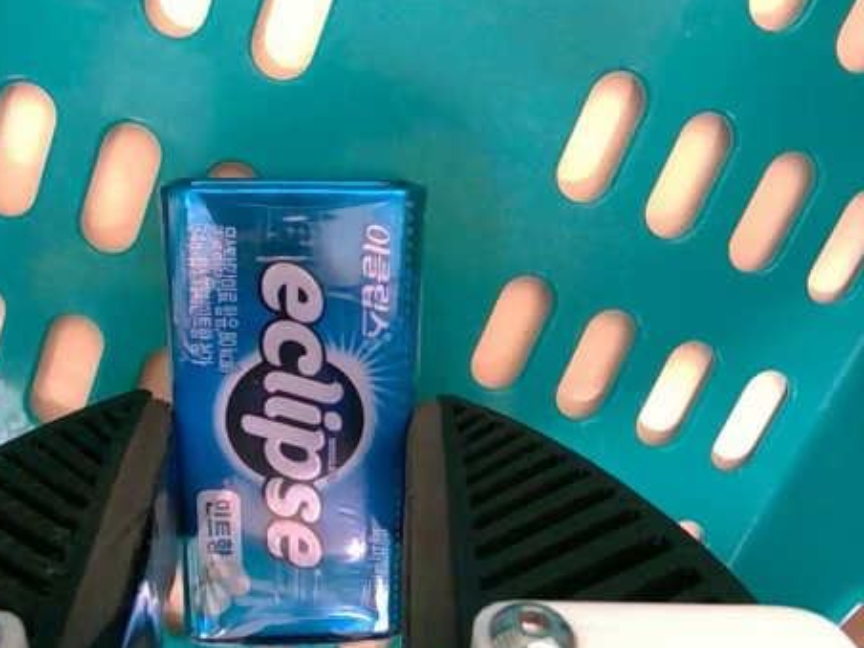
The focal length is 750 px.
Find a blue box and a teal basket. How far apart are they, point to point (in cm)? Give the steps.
Blue box: at (295, 276), depth ≈ 11.2 cm
Teal basket: at (478, 21), depth ≈ 12.3 cm
Offset in the image plane ≈ 5.2 cm
Depth offset = 12.3 − 11.2 = 1.1 cm
Straight-line distance = √(offset in the image plane² + depth offset²) = √(5.2² + 1.1²) = 5.3 cm
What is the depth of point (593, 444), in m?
0.15
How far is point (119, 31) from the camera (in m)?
0.12
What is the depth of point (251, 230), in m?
0.11
